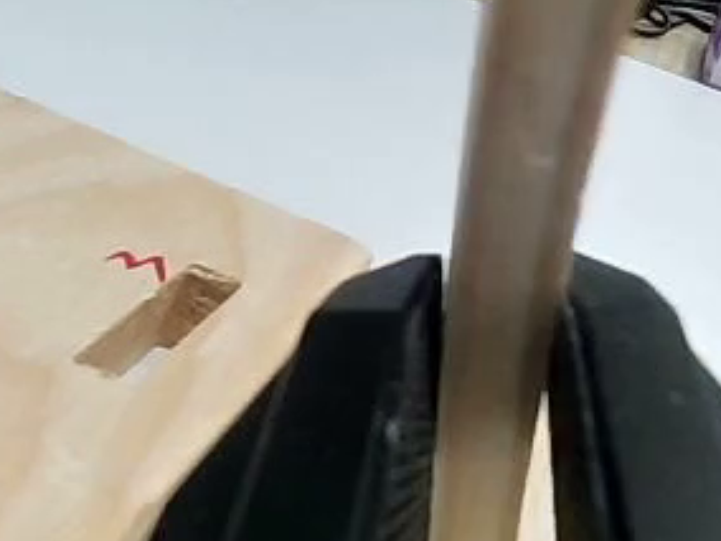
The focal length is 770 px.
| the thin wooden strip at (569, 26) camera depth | 3 in |
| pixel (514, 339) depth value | 3 in |
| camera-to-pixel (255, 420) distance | 3 in |
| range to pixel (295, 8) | 15 in |
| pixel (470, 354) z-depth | 3 in |
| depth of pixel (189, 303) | 7 in |
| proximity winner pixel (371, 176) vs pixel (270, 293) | pixel (270, 293) |
